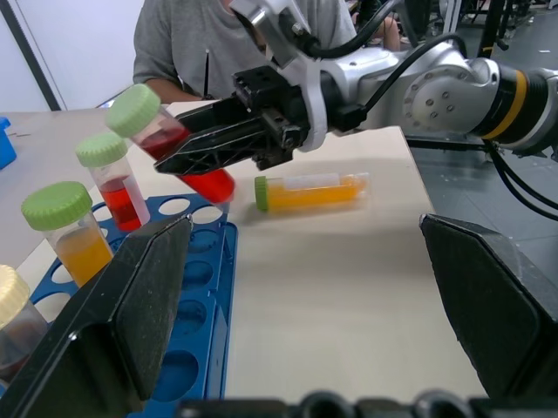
(1) Would sliding the yellow test tube leftward in the image start closing the horizontal gap to the green cap at (102, 150)?
Solution: yes
(2) In a swap of the green cap at (102, 150) and the yellow test tube, is the yellow test tube's trip across the image toward the left or right?
Solution: left
